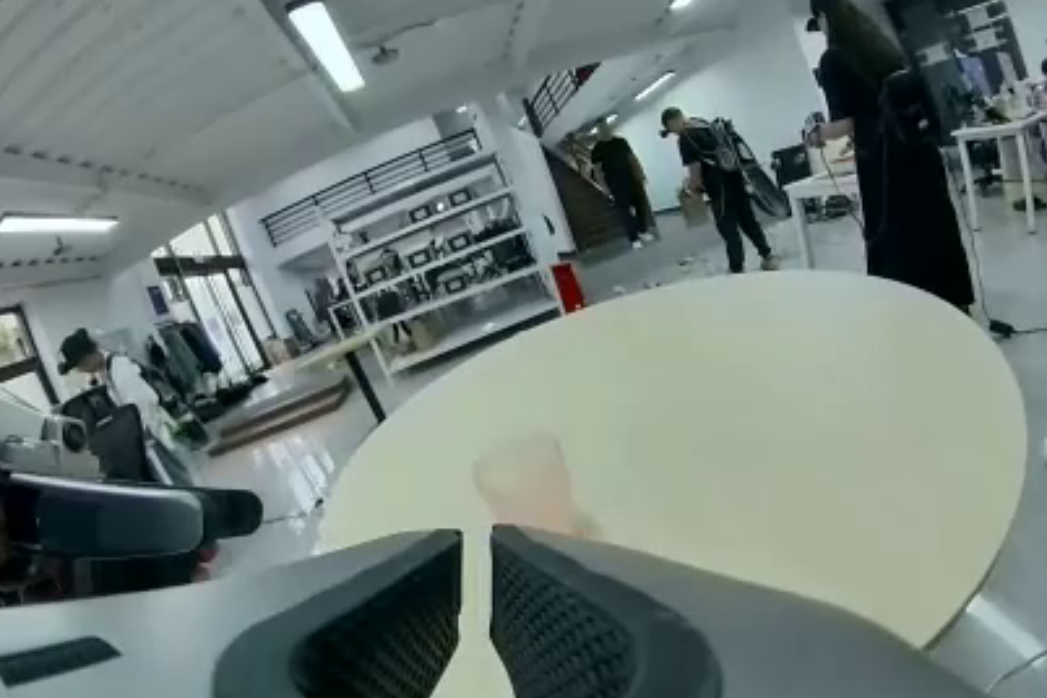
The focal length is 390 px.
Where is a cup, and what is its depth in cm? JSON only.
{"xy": [530, 477], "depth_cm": 28.0}
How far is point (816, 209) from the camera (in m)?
3.873
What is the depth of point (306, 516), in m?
2.118
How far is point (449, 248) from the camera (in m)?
4.102
